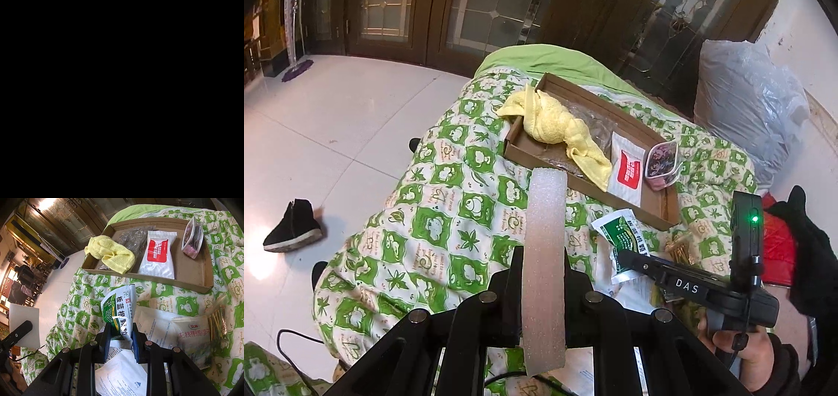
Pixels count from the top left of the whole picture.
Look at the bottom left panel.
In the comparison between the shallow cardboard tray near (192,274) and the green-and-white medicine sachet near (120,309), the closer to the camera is the green-and-white medicine sachet.
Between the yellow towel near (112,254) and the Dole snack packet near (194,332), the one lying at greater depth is the yellow towel.
